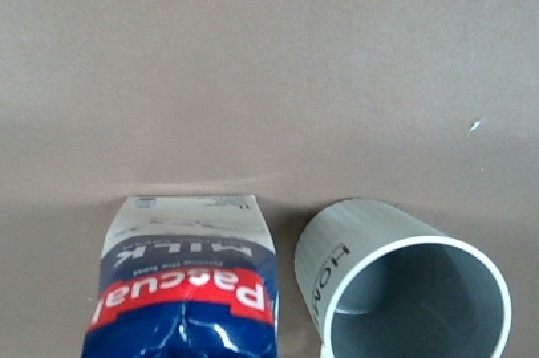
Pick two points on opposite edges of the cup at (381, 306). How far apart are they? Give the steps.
Actual size ~ 7.7 cm
Edges: (318, 332), (492, 262)
Size in the image = sqrt((492 - 318)**2 + (332 - 262)**2) = 188 px
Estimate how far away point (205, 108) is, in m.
0.29
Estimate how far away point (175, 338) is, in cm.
12.6
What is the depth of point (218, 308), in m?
0.13
